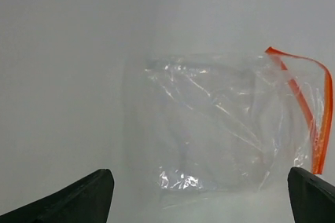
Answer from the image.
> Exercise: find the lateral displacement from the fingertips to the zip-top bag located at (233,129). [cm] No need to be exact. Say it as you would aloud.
five centimetres right
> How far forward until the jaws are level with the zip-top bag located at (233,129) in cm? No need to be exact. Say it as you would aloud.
twenty-three centimetres
